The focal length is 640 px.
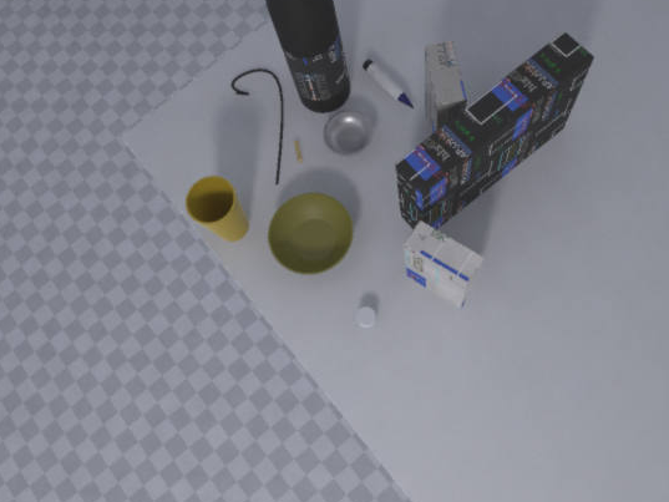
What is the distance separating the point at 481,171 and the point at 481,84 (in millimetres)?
222

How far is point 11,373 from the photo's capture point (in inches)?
66.88

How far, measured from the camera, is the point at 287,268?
938 mm

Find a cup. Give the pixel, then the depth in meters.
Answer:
(216, 204), 0.980 meters

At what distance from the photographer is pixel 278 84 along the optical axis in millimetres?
1071

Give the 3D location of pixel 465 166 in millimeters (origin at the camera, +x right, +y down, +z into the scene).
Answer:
(166, -108, 809)

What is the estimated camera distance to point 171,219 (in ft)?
5.80

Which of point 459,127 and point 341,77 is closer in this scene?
point 459,127

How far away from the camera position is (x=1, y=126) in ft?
6.37

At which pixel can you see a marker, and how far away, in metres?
(386, 82), 1.028 metres

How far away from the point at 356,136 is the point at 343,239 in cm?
17.9

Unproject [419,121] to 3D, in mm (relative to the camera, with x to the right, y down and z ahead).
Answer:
(136, -207, 1020)

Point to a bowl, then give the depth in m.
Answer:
[310,233], 0.984 m

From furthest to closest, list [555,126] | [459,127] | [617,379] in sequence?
[555,126]
[617,379]
[459,127]

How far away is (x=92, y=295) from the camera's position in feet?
5.69

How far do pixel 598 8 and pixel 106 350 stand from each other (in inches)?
54.50

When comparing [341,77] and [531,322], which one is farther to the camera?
[341,77]

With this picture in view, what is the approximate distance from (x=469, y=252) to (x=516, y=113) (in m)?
0.18

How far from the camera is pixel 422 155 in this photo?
0.80 m

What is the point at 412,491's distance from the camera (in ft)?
2.81
